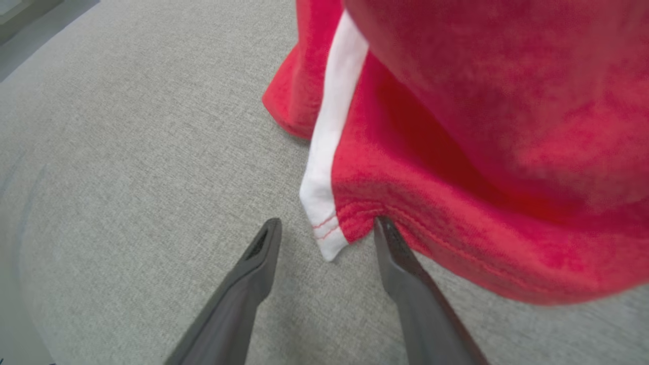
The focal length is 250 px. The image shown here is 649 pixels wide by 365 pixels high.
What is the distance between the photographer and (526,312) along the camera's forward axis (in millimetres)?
80

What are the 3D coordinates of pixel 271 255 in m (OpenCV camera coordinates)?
(-0.018, 0.026, 0.090)

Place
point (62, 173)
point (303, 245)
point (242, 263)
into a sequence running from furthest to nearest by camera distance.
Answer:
point (62, 173), point (303, 245), point (242, 263)

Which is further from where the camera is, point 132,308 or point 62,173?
point 62,173

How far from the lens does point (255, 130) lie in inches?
5.38

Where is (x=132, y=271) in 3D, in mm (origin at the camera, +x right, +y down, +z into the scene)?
(-92, 43, 119)

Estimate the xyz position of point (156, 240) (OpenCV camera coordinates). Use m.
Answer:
(-0.082, 0.028, 0.122)

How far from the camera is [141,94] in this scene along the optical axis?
0.174 meters

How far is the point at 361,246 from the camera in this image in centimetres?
10.0

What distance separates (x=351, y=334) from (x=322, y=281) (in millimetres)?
21

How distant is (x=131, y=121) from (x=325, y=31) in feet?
0.500

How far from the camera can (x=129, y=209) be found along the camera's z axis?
13.4 centimetres

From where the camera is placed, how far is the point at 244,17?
0.199 m

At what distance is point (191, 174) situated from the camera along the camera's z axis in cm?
13.4

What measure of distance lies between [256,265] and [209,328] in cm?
2.4

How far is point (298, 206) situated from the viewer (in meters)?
0.113

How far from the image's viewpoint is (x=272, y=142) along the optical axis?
13.1cm

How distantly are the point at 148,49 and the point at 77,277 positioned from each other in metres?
0.178

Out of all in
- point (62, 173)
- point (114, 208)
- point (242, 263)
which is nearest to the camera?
point (242, 263)

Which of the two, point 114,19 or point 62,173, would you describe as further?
point 114,19

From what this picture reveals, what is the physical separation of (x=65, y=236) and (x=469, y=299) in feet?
0.665

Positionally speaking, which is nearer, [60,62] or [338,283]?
[338,283]

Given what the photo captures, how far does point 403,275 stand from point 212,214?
0.091m
